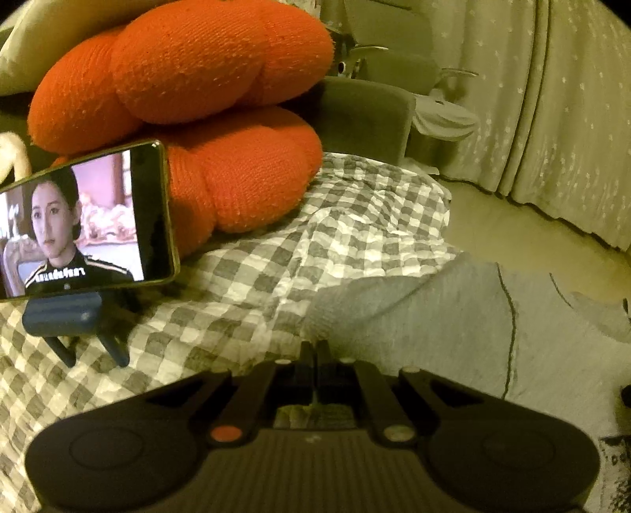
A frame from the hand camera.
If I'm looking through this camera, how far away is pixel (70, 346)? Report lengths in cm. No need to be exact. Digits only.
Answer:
17
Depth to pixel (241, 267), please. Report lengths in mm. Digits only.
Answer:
239
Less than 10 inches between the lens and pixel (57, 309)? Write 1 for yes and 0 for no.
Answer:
1
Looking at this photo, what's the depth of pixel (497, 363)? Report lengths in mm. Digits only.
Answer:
168
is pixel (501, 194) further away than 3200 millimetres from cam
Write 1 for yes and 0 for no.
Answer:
0
